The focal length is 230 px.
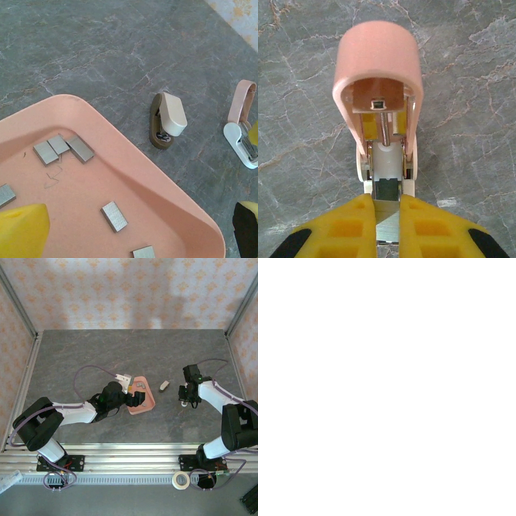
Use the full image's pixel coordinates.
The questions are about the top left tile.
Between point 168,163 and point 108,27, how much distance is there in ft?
0.759

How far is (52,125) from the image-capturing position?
206mm

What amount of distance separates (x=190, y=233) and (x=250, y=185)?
12.9 cm

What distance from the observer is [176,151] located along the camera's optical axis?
25.7 centimetres

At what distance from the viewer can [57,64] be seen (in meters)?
0.266

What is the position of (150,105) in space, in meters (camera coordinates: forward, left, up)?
(0.284, -0.028, 0.030)

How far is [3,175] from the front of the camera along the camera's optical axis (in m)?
0.176

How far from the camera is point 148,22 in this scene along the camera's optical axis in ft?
1.323

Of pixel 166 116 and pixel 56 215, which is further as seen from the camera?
pixel 166 116

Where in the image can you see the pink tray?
(146, 182)

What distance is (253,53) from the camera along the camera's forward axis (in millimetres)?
508

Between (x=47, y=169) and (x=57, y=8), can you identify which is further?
(x=57, y=8)

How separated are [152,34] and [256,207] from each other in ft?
1.173

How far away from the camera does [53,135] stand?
20.9 cm

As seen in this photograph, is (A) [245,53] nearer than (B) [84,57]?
No

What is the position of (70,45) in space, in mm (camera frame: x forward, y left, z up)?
(292, 75, 108)

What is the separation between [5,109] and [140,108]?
143mm

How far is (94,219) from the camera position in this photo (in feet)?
0.597

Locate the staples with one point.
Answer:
(63, 148)
